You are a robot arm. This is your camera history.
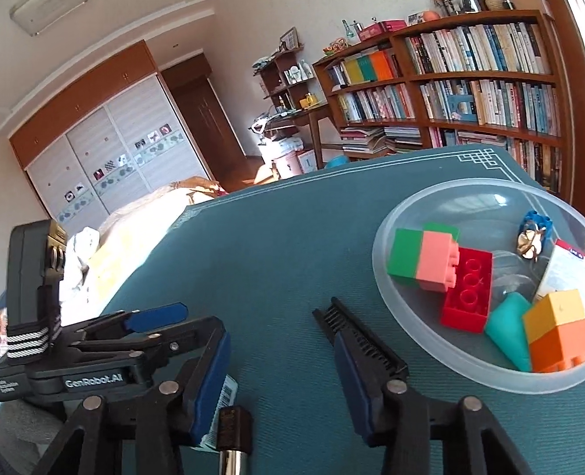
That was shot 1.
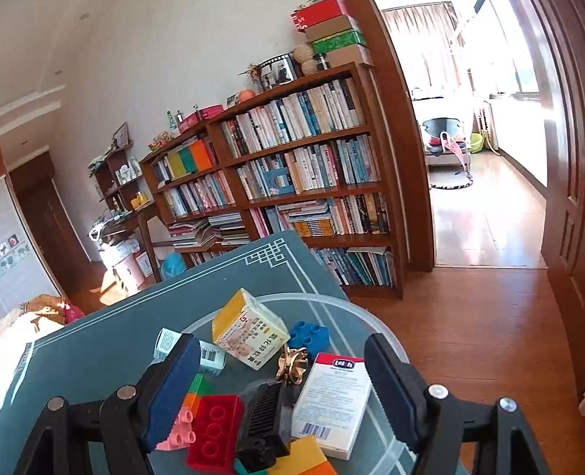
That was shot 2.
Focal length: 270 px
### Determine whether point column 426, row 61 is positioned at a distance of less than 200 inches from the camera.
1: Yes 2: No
1: Yes

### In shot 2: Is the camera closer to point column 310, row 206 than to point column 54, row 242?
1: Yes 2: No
1: Yes

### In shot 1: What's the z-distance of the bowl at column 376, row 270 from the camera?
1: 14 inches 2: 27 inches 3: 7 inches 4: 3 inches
3: 7 inches

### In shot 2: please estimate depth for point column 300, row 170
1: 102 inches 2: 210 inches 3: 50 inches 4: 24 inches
3: 50 inches

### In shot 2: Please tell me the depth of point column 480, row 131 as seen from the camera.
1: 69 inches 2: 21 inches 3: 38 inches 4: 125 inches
4: 125 inches

